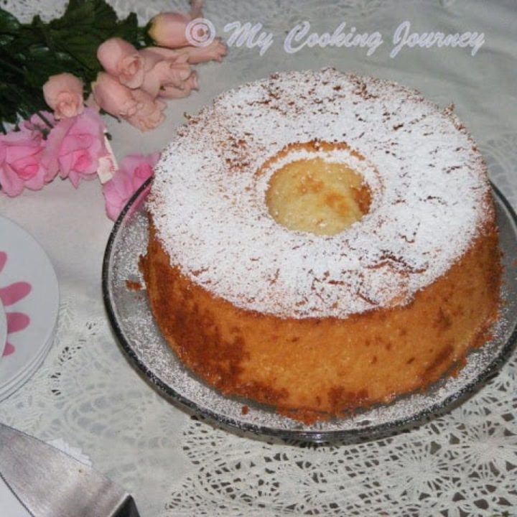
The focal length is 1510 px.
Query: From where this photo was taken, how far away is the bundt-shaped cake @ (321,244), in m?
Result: 0.968 metres from the camera.
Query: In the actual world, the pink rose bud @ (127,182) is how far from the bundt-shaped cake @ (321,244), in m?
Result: Somewhere around 0.242 metres.
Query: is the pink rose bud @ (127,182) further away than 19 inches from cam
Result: Yes.
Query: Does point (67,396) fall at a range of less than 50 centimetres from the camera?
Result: No.
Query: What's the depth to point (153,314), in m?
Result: Roughly 1.032 metres from the viewpoint.
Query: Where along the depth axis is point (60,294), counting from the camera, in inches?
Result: Looks like 44.5 inches.
